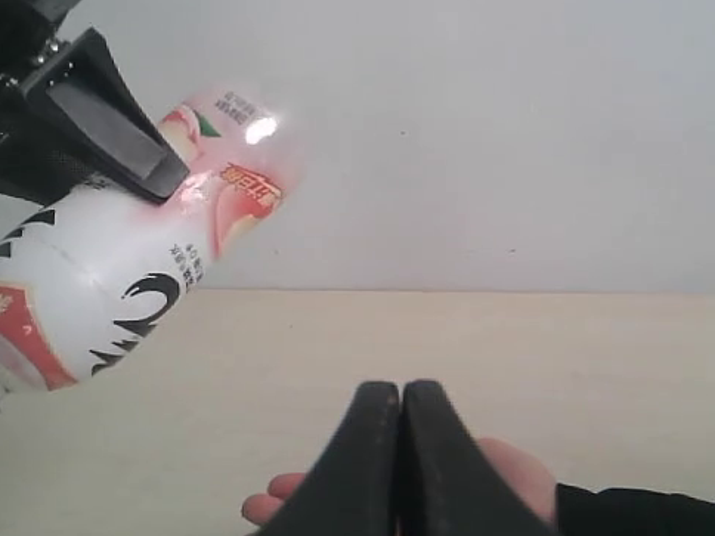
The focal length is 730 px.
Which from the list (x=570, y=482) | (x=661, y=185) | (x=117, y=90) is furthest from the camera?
(x=661, y=185)

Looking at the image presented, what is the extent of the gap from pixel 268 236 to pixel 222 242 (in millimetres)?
464

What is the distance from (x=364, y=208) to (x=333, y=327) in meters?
0.119

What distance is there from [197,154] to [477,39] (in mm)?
370

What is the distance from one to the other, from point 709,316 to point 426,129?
0.963ft

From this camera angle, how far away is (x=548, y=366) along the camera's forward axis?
58.3 centimetres

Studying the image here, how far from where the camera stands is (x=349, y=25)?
626mm

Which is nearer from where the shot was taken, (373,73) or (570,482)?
(570,482)

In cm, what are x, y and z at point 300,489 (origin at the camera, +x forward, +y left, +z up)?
(8.5, 0.6, -2.5)

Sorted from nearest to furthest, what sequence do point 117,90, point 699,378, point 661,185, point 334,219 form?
point 117,90
point 699,378
point 661,185
point 334,219

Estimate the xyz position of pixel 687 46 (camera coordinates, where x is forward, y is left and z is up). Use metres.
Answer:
(0.550, -0.256, 0.172)

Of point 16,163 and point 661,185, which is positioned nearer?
point 16,163

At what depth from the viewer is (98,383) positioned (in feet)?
2.194

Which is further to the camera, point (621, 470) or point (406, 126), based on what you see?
point (406, 126)

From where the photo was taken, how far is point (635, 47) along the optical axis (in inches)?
22.11

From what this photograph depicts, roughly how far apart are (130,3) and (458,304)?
1.367 feet

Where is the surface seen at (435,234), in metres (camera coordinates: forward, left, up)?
(0.702, -0.075, 0.033)

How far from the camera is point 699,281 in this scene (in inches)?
25.26

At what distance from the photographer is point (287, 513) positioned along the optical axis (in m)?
0.080

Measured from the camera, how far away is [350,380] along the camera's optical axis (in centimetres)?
60.9

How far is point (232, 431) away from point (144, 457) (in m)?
0.065

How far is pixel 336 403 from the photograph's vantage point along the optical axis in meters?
0.582

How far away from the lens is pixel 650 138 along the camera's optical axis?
0.593 metres
